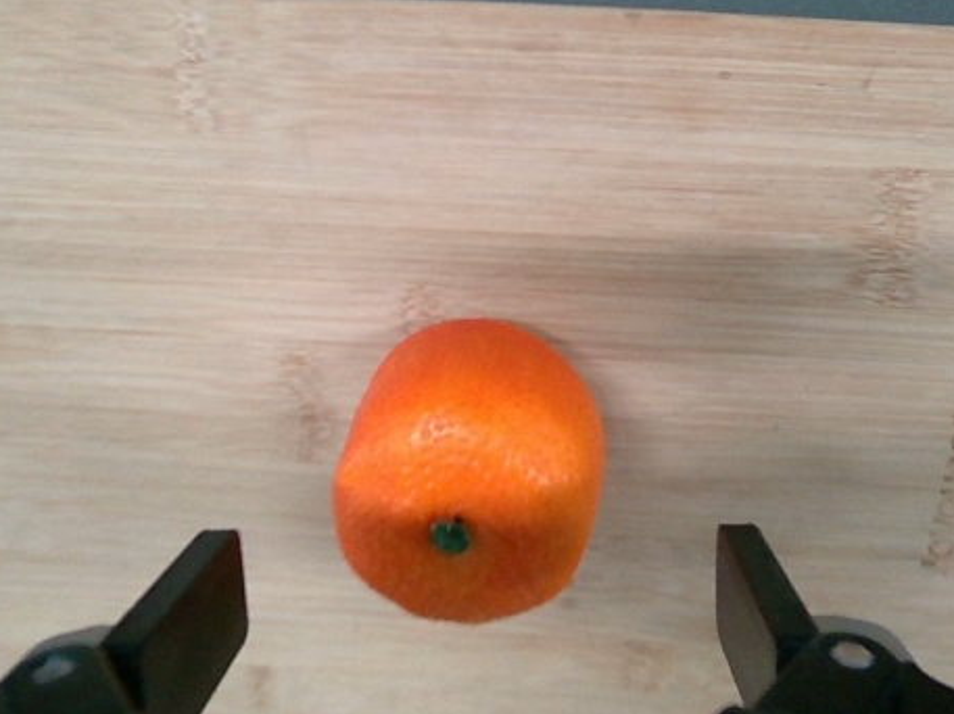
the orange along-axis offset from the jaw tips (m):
0.012
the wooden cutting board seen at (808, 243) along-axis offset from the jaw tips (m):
0.053
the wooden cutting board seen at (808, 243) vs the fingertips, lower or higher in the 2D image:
higher
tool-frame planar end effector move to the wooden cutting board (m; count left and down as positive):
[-0.082, -0.066]
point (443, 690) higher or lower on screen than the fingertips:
lower
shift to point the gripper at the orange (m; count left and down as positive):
[0.003, -0.019]
